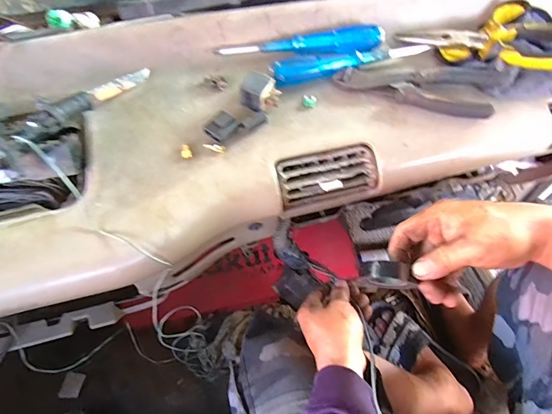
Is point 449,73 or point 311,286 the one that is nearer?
point 449,73

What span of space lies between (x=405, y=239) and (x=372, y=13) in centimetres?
27.4

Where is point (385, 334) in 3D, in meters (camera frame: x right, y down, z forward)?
(0.230, 0.267, 0.767)

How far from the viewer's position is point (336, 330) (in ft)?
1.433

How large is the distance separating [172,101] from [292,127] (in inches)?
5.28

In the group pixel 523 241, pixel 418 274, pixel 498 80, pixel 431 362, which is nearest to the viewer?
pixel 523 241

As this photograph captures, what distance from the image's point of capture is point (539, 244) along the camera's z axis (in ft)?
1.049

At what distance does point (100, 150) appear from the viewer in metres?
0.377

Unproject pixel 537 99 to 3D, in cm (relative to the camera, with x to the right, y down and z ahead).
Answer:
(29.0, -11.9, 39.8)

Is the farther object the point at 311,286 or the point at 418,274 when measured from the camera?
the point at 311,286

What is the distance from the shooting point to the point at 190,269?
0.447m

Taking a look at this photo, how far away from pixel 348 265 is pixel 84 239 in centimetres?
59.6

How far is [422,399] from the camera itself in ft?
1.948

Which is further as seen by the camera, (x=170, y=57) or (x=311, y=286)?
(x=311, y=286)

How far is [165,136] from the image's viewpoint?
38.5 cm

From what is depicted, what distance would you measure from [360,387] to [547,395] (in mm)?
203

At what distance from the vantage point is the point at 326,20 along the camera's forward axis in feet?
1.426

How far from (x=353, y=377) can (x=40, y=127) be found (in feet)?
1.326

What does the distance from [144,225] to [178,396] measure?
1.892ft

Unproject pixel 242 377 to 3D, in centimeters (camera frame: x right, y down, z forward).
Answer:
(-4.2, 21.6, 47.1)

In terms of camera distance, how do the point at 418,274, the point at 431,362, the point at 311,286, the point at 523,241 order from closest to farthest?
the point at 523,241 < the point at 418,274 < the point at 311,286 < the point at 431,362

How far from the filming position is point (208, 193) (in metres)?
0.355

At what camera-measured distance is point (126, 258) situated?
12.86 inches
